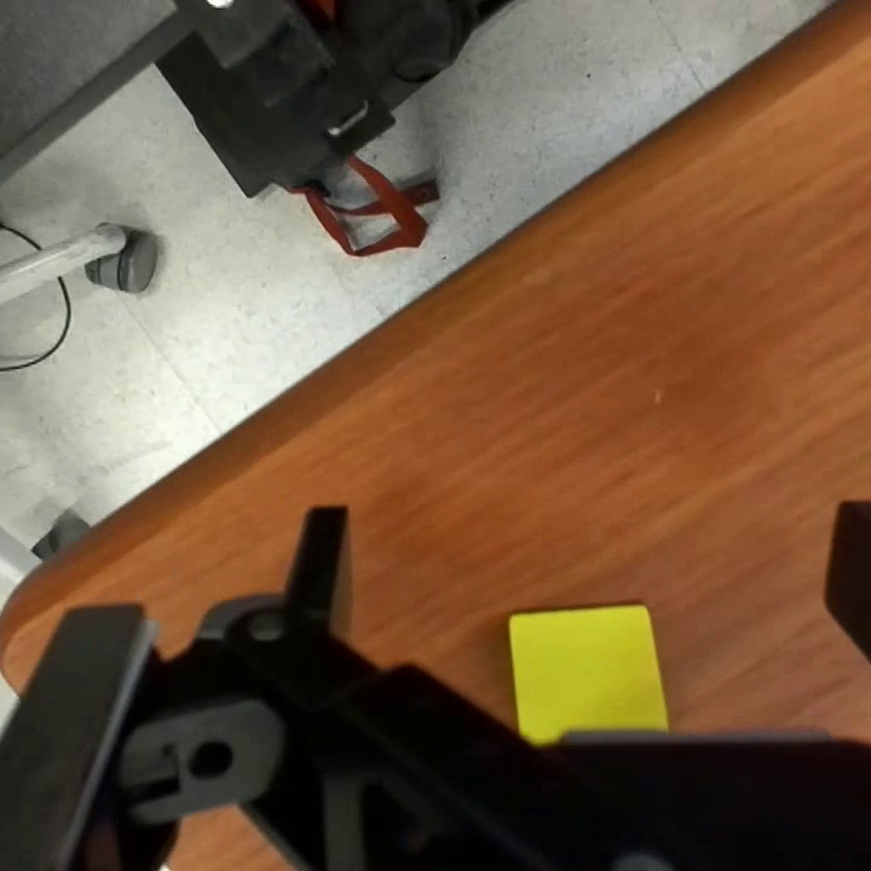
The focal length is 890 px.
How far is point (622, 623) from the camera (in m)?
0.186
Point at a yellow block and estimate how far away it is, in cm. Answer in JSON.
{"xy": [587, 672], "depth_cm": 18.6}
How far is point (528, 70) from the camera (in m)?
0.851
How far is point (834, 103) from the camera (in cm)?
16.1
